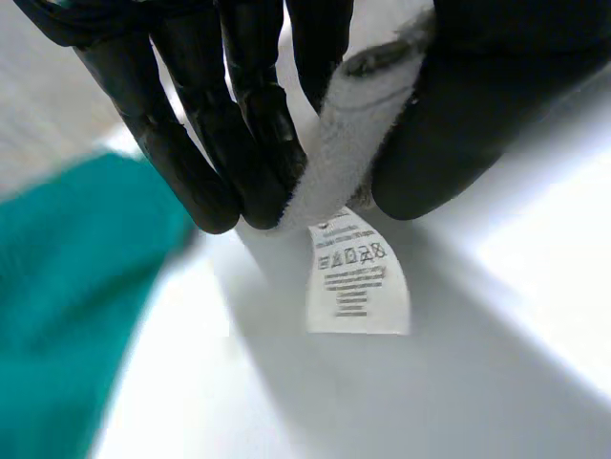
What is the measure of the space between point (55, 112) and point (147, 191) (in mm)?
503

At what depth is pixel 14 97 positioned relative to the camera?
0.569 m

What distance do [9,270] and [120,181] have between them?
0.262 feet

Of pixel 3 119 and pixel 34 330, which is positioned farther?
pixel 3 119

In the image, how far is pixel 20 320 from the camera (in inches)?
8.55

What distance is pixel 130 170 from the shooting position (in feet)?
0.796

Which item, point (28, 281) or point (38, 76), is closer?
point (28, 281)

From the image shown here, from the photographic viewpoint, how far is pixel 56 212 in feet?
0.723

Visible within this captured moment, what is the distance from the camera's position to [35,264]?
21.7cm

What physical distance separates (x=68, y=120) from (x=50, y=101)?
0.035 meters

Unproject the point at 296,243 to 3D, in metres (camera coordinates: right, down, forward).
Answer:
(-0.005, 0.005, 0.188)

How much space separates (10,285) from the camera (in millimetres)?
216

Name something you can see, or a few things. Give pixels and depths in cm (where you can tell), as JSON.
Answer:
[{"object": "green cloth", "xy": [68, 305], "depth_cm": 21.7}, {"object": "white care label", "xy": [354, 277]}]

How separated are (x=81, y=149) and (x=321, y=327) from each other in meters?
0.657

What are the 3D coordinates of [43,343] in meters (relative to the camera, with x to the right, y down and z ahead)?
(-0.151, 0.064, 0.214)

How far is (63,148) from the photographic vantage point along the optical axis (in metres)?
0.634

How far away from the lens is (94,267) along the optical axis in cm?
22.1

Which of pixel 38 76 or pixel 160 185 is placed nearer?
pixel 160 185
